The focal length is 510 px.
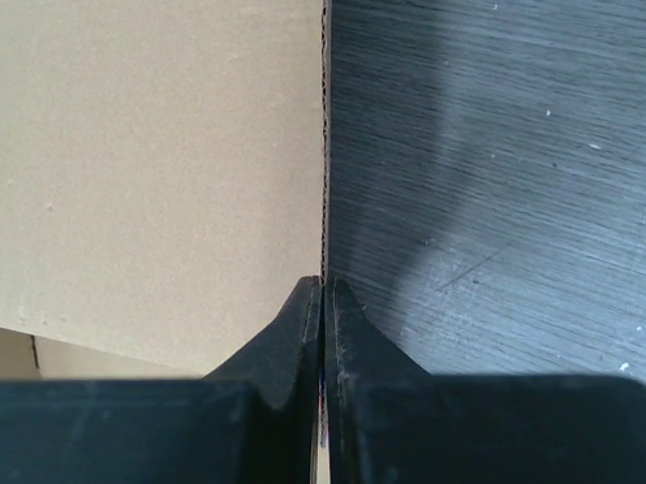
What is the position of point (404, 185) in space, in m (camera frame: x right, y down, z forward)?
(0.036, -0.025, 0.227)

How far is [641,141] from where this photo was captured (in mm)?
186

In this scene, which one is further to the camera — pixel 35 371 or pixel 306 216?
pixel 35 371

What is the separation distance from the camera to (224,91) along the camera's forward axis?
19.3cm

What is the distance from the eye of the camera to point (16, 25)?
234mm

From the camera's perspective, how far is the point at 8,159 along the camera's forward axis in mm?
247

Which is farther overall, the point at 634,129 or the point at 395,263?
the point at 395,263

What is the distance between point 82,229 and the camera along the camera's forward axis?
23.0cm

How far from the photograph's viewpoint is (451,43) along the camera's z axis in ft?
0.671

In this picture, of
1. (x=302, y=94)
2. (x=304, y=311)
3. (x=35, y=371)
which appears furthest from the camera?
(x=35, y=371)

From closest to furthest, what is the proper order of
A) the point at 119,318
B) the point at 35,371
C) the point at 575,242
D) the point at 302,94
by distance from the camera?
the point at 302,94
the point at 575,242
the point at 119,318
the point at 35,371

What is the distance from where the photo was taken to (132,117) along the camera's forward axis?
0.698 ft

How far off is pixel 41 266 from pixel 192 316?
3.60 inches

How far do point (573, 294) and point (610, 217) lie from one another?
3.5 cm

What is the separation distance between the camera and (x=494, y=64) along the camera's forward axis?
0.656 ft

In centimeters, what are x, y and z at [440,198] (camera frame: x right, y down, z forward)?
(5.1, -1.9, 22.2)

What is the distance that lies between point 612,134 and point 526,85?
0.037 meters

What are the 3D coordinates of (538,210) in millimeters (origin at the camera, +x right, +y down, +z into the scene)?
(88, -13, 207)

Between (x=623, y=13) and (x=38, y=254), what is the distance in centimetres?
26.8

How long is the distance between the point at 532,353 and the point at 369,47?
0.151m

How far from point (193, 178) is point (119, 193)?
0.040m

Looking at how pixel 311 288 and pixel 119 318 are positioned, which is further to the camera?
pixel 119 318

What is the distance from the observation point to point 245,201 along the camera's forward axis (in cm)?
19.5
